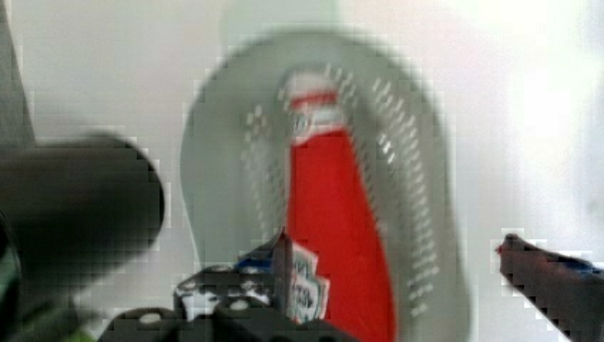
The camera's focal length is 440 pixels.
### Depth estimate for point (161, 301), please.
32.4 cm

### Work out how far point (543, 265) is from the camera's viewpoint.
14.1 cm

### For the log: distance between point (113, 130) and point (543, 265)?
27.3 cm

